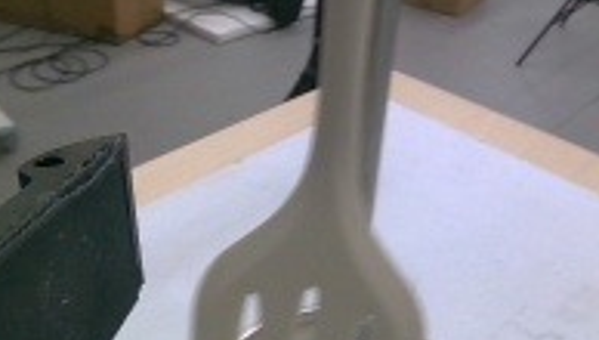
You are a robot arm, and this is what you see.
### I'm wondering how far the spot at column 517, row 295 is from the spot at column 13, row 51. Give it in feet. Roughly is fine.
7 ft

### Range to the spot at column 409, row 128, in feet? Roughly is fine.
2 ft

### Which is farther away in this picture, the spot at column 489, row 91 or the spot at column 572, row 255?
the spot at column 489, row 91

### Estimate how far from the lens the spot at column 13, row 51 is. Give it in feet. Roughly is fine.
7 ft

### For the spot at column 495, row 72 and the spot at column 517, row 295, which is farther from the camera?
the spot at column 495, row 72

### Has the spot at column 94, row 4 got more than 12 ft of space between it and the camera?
no

